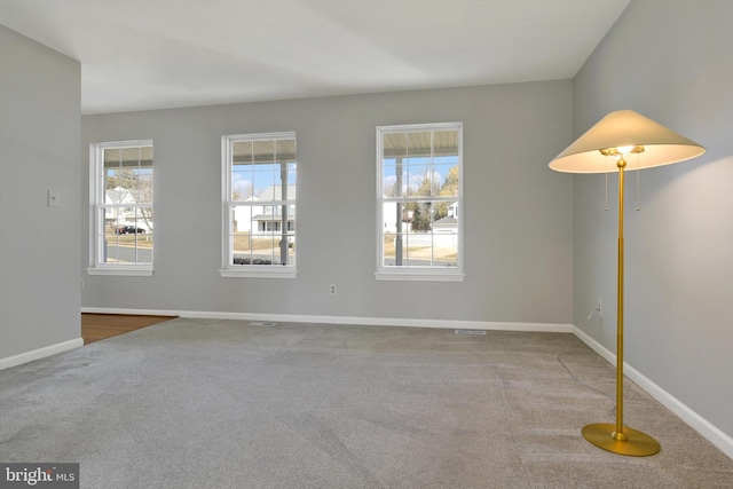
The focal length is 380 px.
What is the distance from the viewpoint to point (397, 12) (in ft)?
9.21

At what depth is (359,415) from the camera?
2143mm

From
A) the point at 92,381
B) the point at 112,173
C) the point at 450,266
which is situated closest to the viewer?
the point at 92,381

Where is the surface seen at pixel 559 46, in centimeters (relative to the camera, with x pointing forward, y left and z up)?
(330, -167, 172)

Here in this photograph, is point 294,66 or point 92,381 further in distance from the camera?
point 294,66

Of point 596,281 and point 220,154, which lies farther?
point 220,154

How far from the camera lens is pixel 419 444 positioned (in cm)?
183

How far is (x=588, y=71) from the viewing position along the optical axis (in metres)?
3.53

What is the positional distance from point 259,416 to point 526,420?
147cm

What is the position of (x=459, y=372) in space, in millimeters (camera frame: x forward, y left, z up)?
(2838, -696, -957)

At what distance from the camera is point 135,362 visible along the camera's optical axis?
3086 mm

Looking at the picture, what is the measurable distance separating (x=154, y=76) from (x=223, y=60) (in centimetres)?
90

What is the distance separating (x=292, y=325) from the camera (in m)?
4.37

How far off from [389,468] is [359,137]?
353 centimetres

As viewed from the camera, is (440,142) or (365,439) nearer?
(365,439)

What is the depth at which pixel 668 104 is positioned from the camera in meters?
2.25

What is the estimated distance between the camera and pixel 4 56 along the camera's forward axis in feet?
9.65

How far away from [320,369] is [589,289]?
258 centimetres

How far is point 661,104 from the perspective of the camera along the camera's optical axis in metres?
2.32

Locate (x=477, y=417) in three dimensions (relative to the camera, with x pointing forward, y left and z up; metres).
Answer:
(2.12, -0.62, -0.96)

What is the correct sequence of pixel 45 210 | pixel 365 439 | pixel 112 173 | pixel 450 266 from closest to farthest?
pixel 365 439, pixel 45 210, pixel 450 266, pixel 112 173

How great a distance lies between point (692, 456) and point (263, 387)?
233cm

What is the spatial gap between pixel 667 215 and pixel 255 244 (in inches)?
161
